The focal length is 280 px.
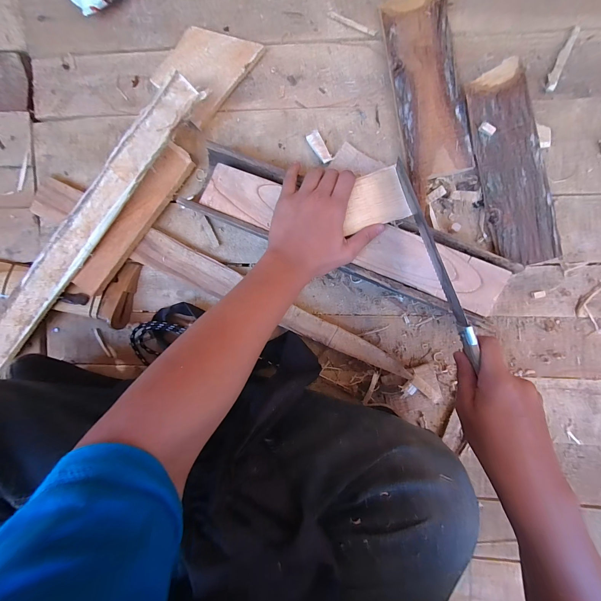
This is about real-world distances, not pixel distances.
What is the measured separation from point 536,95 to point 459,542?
524mm

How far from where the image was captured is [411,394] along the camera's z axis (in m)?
0.394

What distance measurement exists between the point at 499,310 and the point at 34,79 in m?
0.763

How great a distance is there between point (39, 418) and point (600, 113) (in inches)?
29.17

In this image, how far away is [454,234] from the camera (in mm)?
391

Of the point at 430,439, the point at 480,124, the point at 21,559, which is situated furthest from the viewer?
the point at 480,124

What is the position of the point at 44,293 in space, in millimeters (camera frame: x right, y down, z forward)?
(-362, -11, 398)

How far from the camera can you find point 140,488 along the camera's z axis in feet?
0.523

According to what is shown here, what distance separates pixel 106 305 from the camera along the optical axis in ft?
1.355

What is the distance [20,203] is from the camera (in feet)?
1.435

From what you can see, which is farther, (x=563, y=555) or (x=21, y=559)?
(x=563, y=555)

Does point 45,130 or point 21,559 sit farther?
point 45,130

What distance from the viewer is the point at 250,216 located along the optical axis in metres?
0.362

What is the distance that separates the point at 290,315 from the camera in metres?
0.394

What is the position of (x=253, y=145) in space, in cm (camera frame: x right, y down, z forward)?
(-6.8, -22.3, 40.5)

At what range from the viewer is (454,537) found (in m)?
0.218

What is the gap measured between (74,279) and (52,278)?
0.025 meters

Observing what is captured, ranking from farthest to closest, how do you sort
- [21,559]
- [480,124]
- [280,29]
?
[280,29] → [480,124] → [21,559]

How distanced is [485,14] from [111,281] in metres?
0.635

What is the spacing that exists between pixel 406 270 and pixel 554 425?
1.024 feet

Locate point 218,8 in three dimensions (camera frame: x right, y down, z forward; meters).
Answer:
(-0.115, -0.410, 0.395)

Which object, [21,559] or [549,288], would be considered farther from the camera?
[549,288]

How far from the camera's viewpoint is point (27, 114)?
1.394 ft
